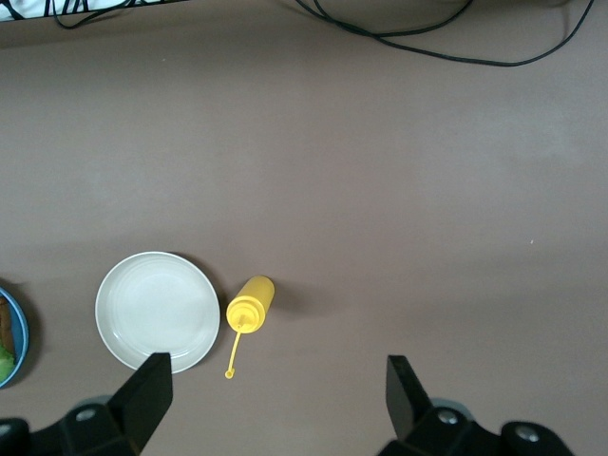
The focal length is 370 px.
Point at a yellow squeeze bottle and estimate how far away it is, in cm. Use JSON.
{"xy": [248, 309], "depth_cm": 44.3}
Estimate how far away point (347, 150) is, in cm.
57.4
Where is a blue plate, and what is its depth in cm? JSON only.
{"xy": [17, 318], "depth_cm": 59.7}
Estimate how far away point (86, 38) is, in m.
0.568
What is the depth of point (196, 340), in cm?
59.4
